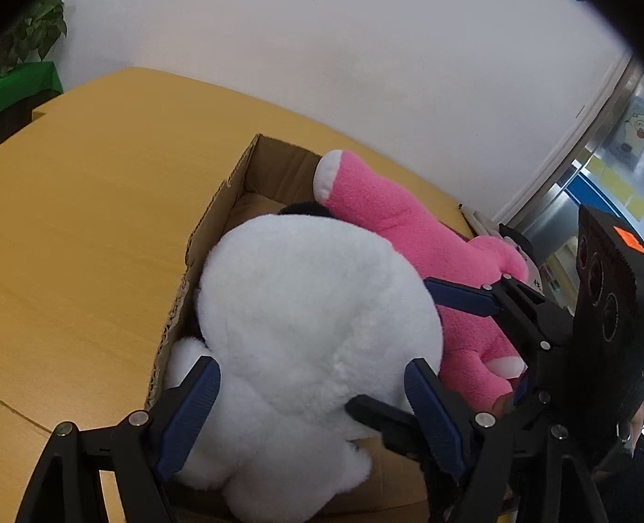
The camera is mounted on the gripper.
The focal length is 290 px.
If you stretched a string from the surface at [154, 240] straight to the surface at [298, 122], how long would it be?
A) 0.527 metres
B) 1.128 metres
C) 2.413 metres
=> A)
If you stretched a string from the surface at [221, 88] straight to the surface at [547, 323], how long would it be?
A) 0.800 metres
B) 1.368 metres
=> A)
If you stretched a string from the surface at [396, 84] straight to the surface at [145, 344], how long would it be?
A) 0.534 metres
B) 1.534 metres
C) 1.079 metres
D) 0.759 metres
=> D)
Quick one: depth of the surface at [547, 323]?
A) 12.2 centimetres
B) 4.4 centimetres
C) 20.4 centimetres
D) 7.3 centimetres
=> A)
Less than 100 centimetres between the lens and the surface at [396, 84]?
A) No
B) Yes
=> B)
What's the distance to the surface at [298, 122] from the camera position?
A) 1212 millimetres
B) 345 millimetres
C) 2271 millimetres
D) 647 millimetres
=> D)
